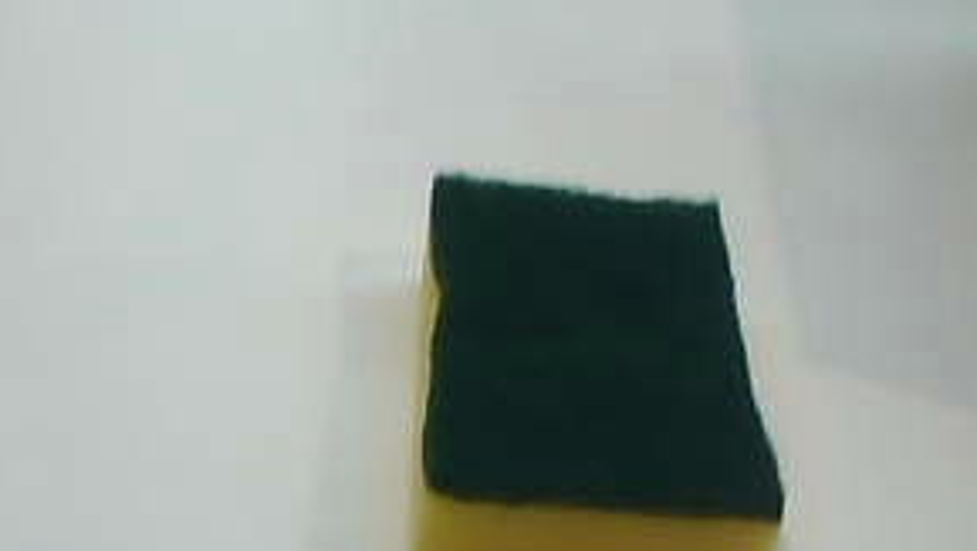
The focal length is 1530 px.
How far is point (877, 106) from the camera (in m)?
0.481
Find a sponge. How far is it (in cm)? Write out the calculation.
Pixel: (596, 393)
Opposite edges: (420, 385), (758, 407)
Span in the image = sqrt((758 - 420)^2 + (407 - 385)^2) = 339 px
True span ≈ 6.8 cm
Distance = focal length * true span / span in the image = 1530 * 6.8 / 339 = 30.7 cm
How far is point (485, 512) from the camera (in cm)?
28.4
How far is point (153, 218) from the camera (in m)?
0.380
